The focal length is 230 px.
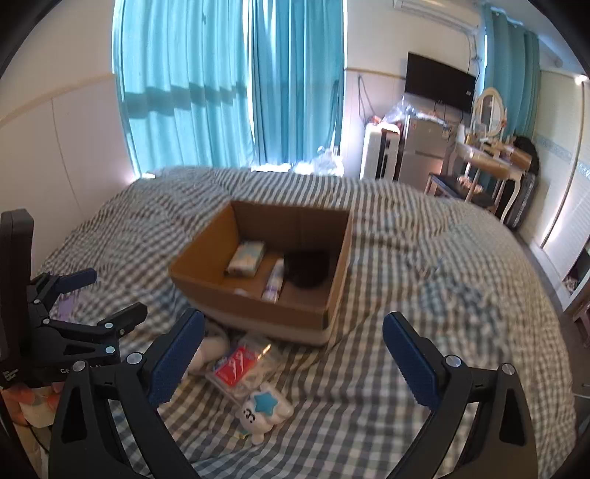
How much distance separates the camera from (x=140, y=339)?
0.843ft

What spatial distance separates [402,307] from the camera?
1.020 feet

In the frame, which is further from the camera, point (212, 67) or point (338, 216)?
point (212, 67)

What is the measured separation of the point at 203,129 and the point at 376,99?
5.099 ft

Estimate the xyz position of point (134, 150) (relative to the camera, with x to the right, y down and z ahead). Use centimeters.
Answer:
(-77.5, -46.9, 82.1)

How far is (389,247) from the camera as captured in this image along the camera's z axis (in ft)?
1.424

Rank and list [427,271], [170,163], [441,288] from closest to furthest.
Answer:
[441,288] → [427,271] → [170,163]

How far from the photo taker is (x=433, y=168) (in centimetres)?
163.5

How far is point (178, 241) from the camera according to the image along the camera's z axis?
17.31 inches

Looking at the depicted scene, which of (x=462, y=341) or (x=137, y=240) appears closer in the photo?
(x=462, y=341)

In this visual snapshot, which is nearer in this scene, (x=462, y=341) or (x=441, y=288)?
(x=462, y=341)

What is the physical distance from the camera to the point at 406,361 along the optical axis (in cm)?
7.8

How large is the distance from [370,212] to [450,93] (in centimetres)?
203.5

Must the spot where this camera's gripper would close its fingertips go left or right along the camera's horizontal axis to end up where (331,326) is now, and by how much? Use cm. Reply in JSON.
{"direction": "right", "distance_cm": 4.3}

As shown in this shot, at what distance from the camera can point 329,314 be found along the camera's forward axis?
0.755 ft

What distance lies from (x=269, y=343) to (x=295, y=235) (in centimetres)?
20.5

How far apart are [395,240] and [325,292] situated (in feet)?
0.634

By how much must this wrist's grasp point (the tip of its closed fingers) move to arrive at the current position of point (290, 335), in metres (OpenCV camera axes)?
(-0.006, 0.071, 0.138)

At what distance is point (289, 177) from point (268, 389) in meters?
0.583

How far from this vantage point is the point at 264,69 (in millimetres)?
1731

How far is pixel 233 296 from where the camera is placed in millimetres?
243

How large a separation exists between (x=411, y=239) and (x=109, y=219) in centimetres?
83.2

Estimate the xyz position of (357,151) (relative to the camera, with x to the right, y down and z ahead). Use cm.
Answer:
(62.8, -97.5, 209.5)

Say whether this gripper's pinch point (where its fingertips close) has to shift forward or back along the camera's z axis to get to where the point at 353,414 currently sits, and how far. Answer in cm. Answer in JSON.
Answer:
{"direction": "forward", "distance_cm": 5.6}

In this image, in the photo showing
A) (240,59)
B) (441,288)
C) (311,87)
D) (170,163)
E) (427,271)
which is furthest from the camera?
(311,87)

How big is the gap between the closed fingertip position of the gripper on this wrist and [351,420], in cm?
15.9

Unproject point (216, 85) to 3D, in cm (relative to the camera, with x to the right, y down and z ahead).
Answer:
(-59.0, -122.0, 131.4)
